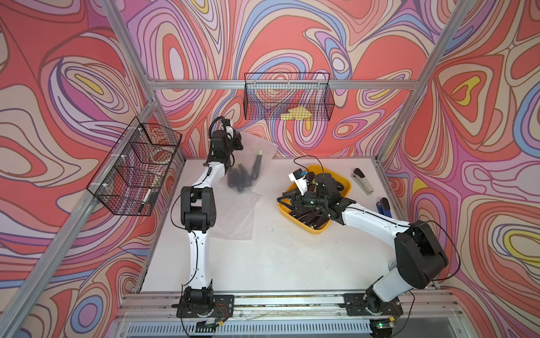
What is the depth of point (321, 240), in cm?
91.0
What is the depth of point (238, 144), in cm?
93.3
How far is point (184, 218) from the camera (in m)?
0.61
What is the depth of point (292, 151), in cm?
123.4
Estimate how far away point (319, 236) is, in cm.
91.7
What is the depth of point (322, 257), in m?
0.86
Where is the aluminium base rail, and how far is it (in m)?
(134, 308), 0.758 m
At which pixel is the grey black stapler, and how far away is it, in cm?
(357, 176), 110.4 cm
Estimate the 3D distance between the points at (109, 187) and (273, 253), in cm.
63.7
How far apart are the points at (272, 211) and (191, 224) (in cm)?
44.4
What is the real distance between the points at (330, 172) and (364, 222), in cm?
53.2
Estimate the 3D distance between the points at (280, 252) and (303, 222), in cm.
16.4
